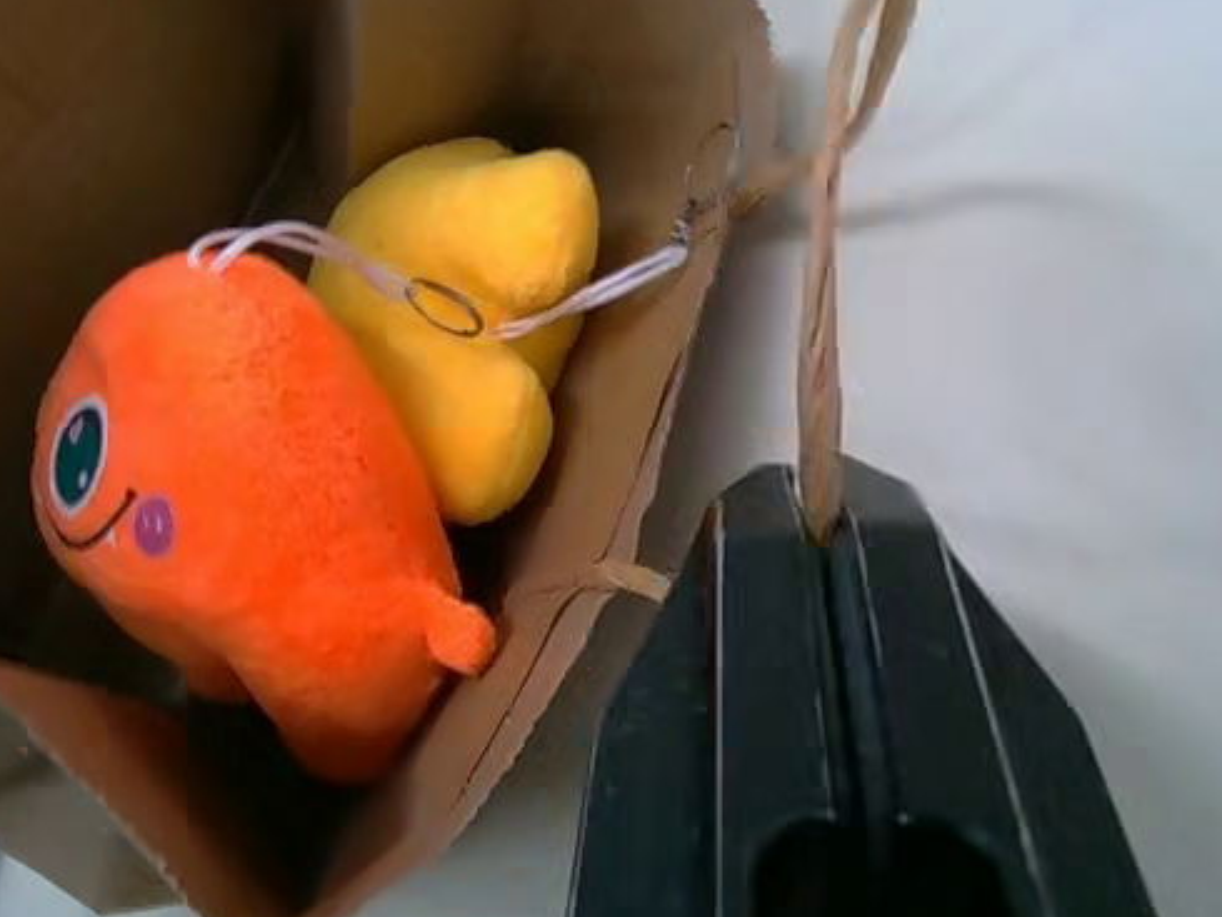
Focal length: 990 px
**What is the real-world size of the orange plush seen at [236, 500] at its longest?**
3.5 inches

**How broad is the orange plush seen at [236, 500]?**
2.2 inches

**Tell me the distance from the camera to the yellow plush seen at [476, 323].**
7.4 inches

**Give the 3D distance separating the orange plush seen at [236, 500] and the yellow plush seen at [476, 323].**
2.1 inches

